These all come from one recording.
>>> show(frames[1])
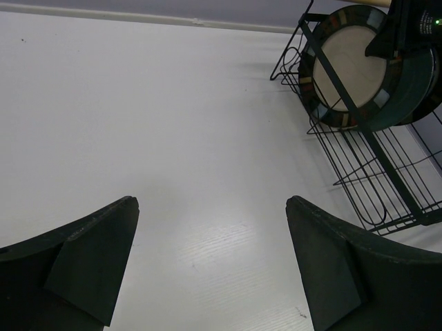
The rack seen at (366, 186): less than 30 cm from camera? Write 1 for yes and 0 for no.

0

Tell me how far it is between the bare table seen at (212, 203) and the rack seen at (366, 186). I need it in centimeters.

~35.0 cm

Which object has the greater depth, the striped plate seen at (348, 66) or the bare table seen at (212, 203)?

the striped plate

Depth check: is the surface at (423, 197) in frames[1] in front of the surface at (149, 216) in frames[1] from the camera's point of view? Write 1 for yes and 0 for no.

0

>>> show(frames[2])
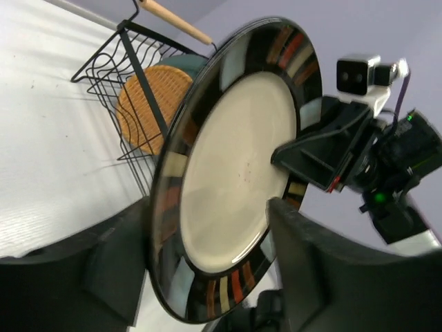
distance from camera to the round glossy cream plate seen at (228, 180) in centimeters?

~20.8 cm

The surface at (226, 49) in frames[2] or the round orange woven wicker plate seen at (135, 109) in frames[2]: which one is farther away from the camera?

the round orange woven wicker plate seen at (135, 109) in frames[2]

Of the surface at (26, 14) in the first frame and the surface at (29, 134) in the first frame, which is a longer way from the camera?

the surface at (26, 14) in the first frame

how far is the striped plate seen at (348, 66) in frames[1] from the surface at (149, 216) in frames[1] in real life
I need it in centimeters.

~44.7 cm

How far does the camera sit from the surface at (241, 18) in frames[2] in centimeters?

~78.8 cm

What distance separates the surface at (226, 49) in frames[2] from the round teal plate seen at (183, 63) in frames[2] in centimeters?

~46.9 cm

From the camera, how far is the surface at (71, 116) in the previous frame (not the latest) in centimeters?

~42.3 cm

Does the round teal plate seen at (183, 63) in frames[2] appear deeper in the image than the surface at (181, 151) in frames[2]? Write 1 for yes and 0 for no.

1

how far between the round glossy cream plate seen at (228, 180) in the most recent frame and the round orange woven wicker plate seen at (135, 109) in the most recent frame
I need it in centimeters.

~40.7 cm

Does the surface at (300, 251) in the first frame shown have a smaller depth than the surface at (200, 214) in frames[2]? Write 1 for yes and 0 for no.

1

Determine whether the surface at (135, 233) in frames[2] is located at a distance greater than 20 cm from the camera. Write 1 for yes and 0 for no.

0

